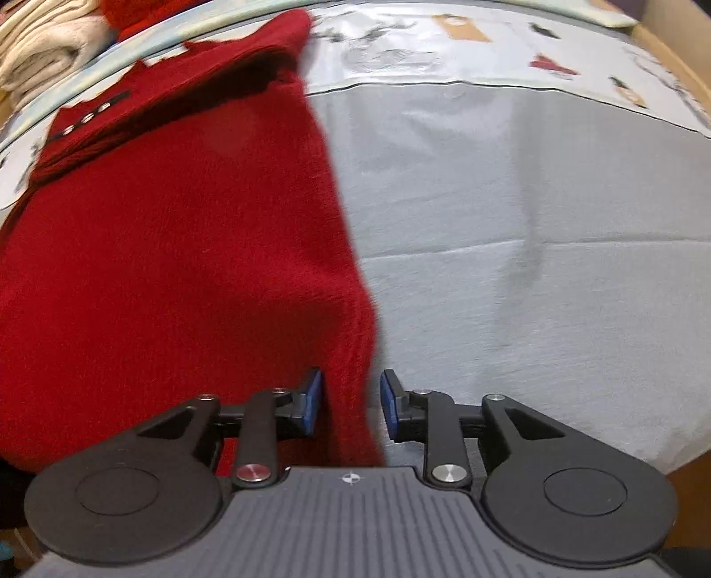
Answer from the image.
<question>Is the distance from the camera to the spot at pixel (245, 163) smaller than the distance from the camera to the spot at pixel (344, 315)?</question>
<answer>No</answer>
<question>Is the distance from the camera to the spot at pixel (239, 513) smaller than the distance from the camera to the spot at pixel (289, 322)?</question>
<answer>Yes</answer>
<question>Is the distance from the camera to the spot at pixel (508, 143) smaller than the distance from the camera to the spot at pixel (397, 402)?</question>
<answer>No</answer>
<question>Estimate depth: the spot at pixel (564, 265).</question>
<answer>Close to 0.199 m.</answer>
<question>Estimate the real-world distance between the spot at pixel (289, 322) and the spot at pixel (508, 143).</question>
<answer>approx 0.240 m</answer>
